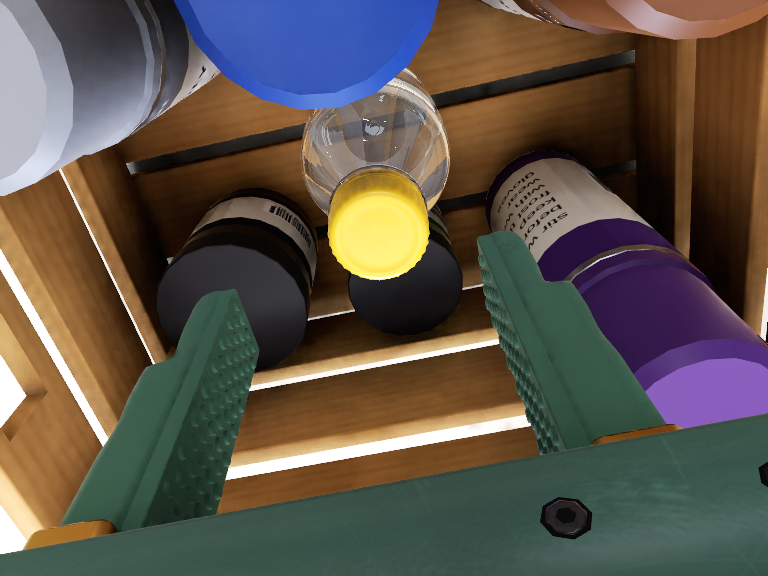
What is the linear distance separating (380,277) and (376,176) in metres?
0.03

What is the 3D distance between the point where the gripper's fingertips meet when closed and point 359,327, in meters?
0.21

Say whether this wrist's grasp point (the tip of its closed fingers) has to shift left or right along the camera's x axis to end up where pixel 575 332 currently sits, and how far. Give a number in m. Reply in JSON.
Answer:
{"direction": "right", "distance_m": 0.038}

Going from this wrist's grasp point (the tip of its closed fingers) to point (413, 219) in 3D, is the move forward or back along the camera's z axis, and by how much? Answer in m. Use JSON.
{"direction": "forward", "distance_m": 0.024}

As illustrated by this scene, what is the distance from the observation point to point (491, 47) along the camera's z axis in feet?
1.03

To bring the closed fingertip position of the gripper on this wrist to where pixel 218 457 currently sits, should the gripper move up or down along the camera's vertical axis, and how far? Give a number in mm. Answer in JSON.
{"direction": "down", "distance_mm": 32}

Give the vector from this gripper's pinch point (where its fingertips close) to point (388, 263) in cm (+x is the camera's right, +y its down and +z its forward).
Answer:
(0.7, -1.0, 3.1)

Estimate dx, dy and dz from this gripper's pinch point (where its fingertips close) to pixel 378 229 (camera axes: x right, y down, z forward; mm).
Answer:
(4, -20, 26)

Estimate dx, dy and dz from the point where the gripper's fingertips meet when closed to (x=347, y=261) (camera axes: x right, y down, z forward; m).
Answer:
(-0.006, -0.010, 0.030)

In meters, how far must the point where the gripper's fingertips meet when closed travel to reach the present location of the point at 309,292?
0.16

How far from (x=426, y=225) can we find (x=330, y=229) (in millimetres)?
29

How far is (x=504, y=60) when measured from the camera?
0.32 metres

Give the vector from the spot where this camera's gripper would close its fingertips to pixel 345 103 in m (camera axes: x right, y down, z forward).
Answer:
(-0.004, -0.044, -0.016)

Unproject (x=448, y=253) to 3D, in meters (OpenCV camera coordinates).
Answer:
(0.031, -0.017, 0.288)

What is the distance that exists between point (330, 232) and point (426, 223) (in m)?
0.03

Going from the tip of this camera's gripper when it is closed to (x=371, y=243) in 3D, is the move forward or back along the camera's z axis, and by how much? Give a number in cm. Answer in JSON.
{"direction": "forward", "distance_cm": 2.8}

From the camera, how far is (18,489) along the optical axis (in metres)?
0.21

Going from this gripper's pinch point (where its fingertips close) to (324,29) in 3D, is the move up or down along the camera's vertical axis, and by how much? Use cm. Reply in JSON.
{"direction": "up", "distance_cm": 5.7}

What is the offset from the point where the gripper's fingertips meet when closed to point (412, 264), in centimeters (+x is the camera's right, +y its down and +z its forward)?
(1.4, -0.9, 3.1)

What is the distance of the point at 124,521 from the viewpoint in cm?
8.8
